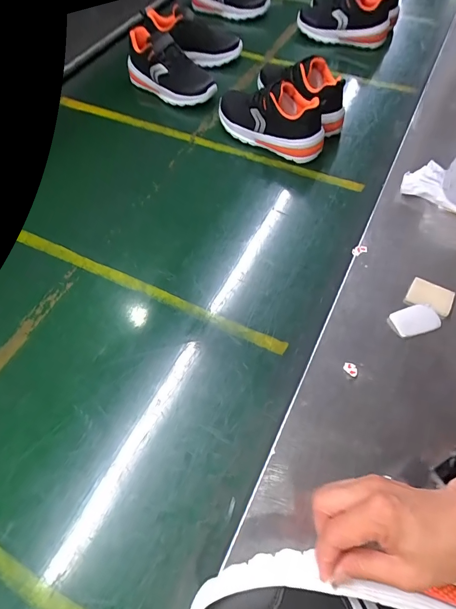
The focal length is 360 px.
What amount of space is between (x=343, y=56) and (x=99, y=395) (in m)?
0.962

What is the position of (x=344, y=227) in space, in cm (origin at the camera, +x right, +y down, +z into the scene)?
(18.9, -12.5, 57.9)

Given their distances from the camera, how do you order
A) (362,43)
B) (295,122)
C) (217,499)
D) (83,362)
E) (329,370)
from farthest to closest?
(362,43) > (295,122) > (83,362) > (329,370) > (217,499)

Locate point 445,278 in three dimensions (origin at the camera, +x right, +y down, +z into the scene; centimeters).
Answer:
(30.3, -3.7, 49.9)

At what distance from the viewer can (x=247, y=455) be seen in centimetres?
41.7

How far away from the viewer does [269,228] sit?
589 mm

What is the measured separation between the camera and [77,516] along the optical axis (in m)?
0.387

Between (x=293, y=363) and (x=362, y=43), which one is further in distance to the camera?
(x=362, y=43)

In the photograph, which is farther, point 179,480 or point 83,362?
point 83,362

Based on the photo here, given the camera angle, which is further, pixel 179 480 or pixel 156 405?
pixel 156 405

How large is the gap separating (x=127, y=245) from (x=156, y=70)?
406 mm

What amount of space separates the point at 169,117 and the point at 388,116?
0.478 m

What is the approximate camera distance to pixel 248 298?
0.523 m

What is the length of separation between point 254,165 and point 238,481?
21.30 inches

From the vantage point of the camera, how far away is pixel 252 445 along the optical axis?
0.423m

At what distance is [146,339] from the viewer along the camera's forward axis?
493 millimetres

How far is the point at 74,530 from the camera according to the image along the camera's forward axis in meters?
0.381

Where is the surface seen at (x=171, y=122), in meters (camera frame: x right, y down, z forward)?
(-0.132, -0.424, 0.836)

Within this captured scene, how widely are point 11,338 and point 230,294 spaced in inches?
12.36

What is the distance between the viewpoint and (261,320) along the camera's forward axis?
504 mm

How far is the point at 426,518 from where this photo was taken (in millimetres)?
238

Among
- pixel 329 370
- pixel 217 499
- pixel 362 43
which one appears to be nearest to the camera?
pixel 217 499

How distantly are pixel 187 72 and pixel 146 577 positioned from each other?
32.93 inches
